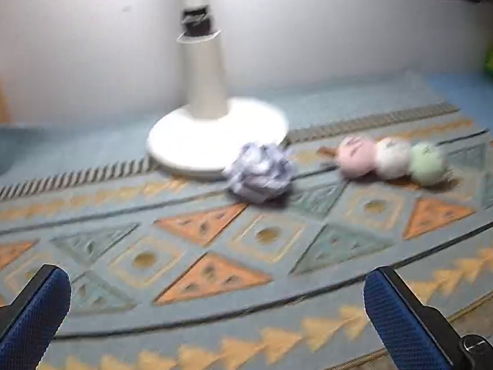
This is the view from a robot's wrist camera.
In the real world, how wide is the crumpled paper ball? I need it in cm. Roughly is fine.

6 centimeters.

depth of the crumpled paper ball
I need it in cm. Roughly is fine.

29 centimeters.

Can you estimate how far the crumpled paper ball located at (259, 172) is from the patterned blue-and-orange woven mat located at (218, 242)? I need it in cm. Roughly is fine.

7 centimeters.

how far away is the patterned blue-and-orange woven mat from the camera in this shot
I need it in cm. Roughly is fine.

28 centimeters.

